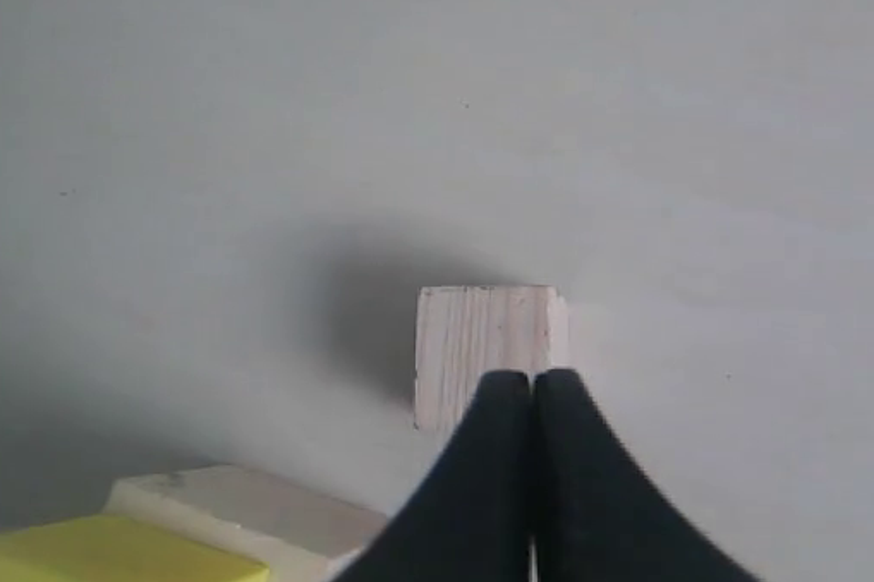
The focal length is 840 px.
Relative to the gripper, how far over to the left or right is the yellow cube in centimeters? Roughly is fine. Answer: It's 11 cm to the left.
How far does the hand need to go straight ahead to be even with the yellow cube in centimeters? Roughly is fine. Answer: Close to 8 cm.
